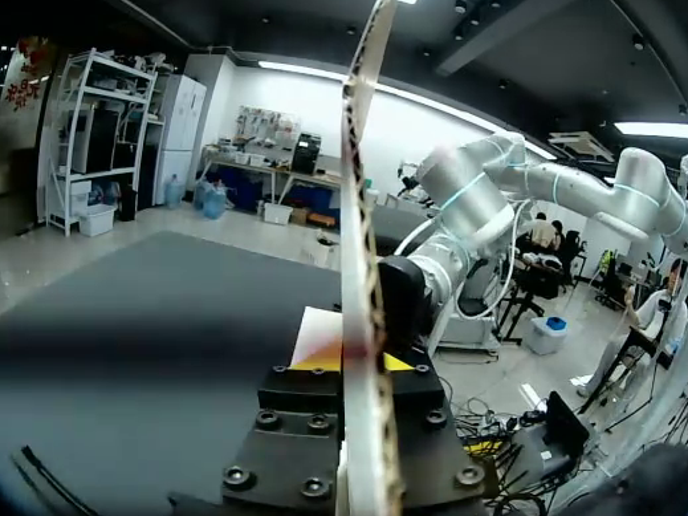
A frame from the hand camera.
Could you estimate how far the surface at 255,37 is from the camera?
About 11.5 ft from the camera.

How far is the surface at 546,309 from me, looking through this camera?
I'd estimate 10.2 ft.

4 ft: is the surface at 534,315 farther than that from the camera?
Yes

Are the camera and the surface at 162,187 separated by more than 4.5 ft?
Yes

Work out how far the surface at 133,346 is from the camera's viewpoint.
I'd estimate 0.9 ft.

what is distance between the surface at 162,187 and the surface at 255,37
It comes to 9.7 ft.

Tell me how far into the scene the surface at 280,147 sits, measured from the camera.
It's roughly 15.0 ft from the lens.

